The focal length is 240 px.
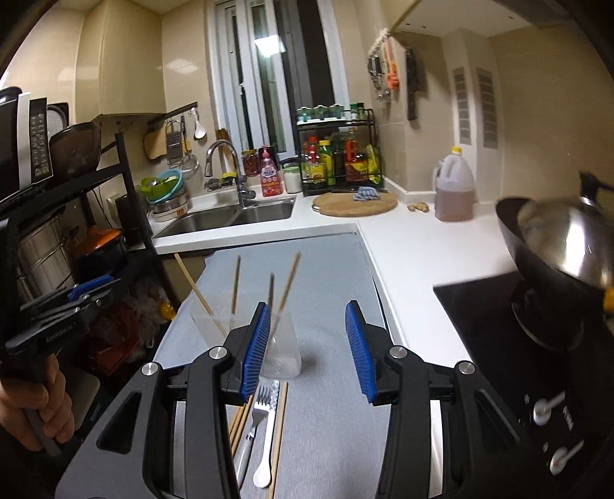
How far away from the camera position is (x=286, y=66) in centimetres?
105.0

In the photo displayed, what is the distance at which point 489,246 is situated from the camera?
506 millimetres

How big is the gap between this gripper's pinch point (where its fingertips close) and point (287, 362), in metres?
0.254

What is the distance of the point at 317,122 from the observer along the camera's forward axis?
100.5 cm

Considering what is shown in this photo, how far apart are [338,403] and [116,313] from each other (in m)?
0.833

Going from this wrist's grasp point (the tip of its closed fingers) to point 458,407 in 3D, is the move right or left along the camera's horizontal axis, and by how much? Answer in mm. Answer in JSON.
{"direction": "right", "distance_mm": 46}

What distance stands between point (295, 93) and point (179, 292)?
1.219m

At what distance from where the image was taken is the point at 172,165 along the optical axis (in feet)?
4.011

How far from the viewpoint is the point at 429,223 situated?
68.9 cm

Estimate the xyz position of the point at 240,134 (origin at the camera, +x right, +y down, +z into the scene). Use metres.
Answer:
(-0.407, -0.719, 1.286)

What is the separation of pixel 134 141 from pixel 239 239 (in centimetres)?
105.3

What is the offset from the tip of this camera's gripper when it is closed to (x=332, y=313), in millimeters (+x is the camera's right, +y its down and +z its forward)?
(54, 91, 346)

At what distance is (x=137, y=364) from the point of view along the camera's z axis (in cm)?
67.9

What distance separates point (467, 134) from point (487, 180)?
0.575 ft

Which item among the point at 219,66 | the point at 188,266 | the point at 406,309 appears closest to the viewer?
the point at 406,309

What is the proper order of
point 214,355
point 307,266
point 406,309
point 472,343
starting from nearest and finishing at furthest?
point 214,355 < point 472,343 < point 406,309 < point 307,266

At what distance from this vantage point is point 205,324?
30.7cm

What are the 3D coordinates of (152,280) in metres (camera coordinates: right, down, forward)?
(-0.693, 0.129, 0.890)

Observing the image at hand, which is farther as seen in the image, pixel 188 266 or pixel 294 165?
pixel 294 165

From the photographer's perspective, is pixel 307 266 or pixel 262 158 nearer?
pixel 307 266

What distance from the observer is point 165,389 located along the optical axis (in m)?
0.061

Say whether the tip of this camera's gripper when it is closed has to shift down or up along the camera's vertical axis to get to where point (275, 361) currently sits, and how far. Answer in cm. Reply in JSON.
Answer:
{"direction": "down", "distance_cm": 13.6}

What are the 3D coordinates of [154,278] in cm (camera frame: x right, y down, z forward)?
(-67.6, 11.8, 88.7)

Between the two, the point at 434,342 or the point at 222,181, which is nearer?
the point at 434,342

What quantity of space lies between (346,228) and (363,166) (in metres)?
0.467

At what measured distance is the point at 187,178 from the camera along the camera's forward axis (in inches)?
48.19

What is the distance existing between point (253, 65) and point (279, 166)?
683 millimetres
